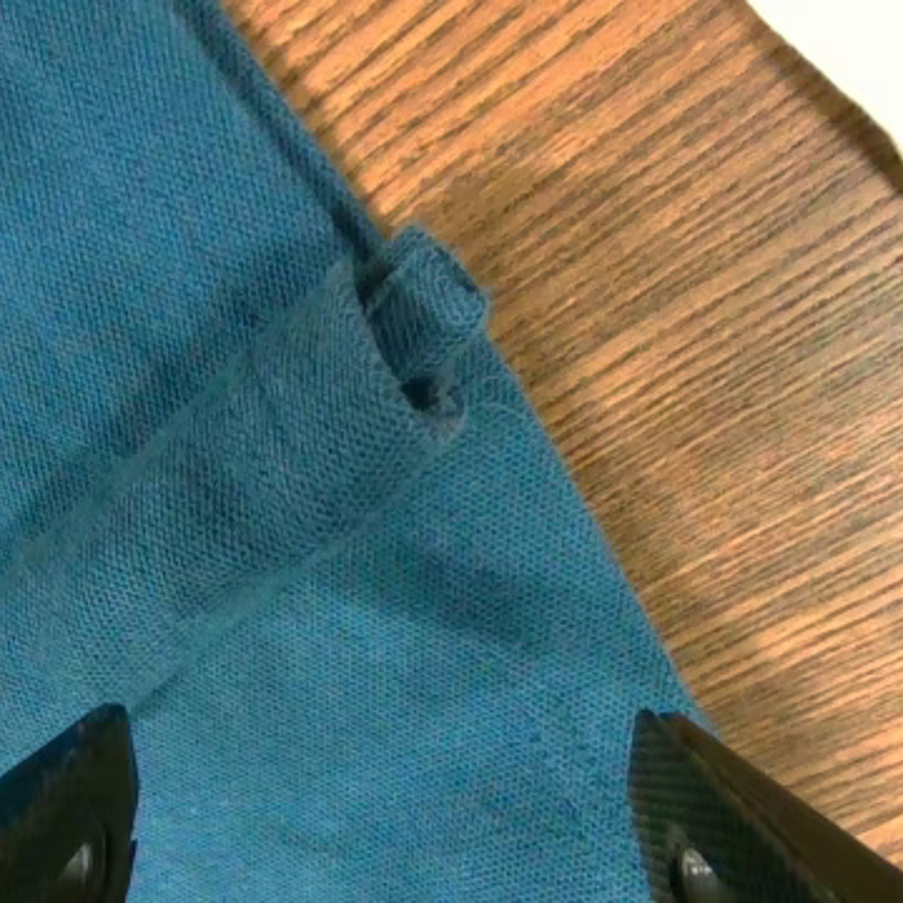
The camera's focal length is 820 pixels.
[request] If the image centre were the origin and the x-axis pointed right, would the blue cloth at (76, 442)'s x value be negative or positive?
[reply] negative
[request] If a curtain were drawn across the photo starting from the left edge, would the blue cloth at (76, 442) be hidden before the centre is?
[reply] yes
